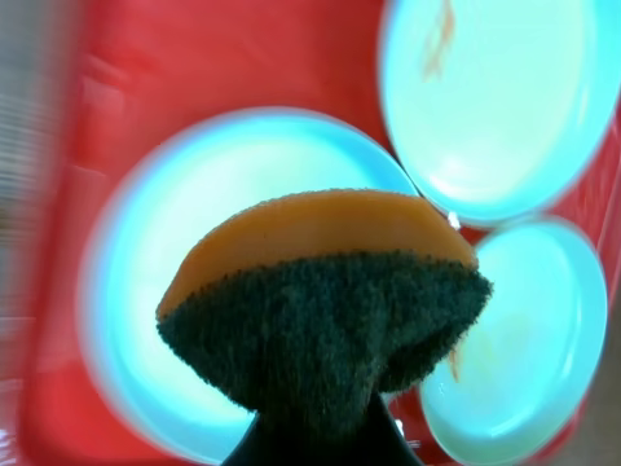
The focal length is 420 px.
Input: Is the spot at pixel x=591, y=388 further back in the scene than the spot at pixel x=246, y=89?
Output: yep
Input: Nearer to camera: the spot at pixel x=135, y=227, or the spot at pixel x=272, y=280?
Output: the spot at pixel x=272, y=280
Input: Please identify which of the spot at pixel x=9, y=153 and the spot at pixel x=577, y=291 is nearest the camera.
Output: the spot at pixel x=9, y=153
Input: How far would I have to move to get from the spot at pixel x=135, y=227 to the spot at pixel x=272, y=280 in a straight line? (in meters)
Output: 0.156 m
